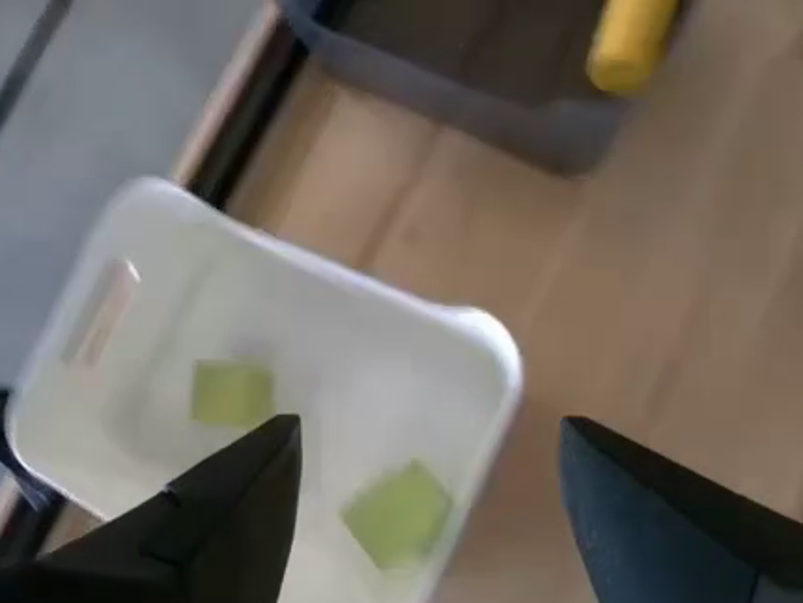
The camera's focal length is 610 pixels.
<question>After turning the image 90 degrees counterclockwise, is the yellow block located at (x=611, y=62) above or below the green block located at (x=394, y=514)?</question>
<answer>Above</answer>
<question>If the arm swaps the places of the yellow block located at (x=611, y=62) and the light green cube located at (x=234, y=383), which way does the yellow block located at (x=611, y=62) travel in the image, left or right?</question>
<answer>Left</answer>
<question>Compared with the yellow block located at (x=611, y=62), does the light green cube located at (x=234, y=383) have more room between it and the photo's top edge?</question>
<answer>Yes</answer>
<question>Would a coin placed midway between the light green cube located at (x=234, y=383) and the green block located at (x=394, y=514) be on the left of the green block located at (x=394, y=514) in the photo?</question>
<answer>Yes</answer>
